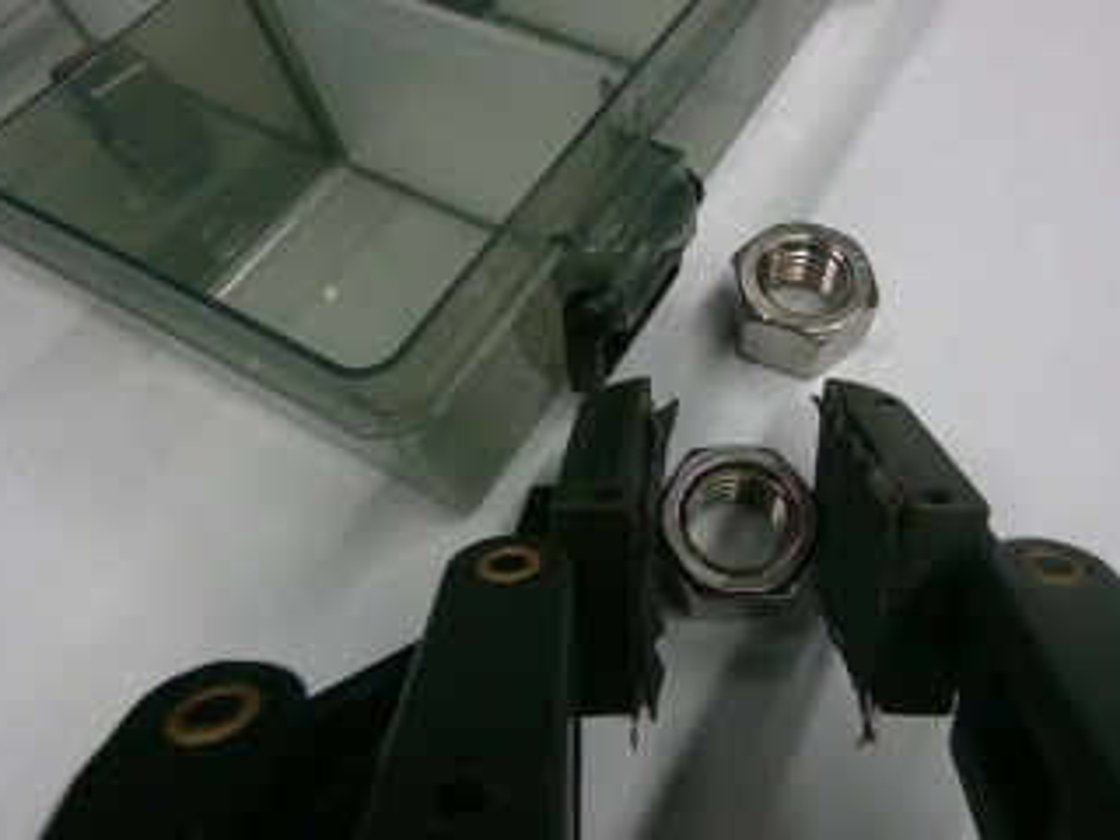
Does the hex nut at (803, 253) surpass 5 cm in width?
No
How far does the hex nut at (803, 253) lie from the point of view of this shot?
4.8 in
